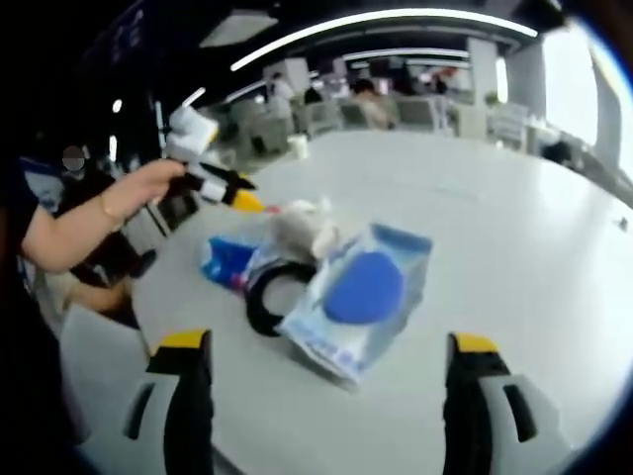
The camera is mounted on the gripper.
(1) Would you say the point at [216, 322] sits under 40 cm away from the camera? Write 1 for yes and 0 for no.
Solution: 1
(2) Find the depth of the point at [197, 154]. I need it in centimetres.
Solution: The distance between the camera and the point at [197, 154] comes out to 22.9 cm.
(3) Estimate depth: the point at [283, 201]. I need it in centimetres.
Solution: In camera coordinates, the point at [283, 201] has a depth of 49.3 cm.
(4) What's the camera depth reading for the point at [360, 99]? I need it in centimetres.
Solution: From where the picture was taken, the point at [360, 99] is about 178.8 cm away.
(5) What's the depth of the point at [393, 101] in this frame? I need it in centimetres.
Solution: Measured from the camera, the point at [393, 101] is 154.7 cm away.
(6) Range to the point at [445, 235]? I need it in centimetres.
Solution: In this image, the depth of the point at [445, 235] is roughly 30.4 cm.
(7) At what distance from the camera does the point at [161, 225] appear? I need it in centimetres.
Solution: The depth of the point at [161, 225] is 130.1 cm.
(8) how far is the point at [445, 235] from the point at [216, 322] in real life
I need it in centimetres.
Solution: The Euclidean distance from the point at [216, 322] to the point at [445, 235] measures 37.8 cm.
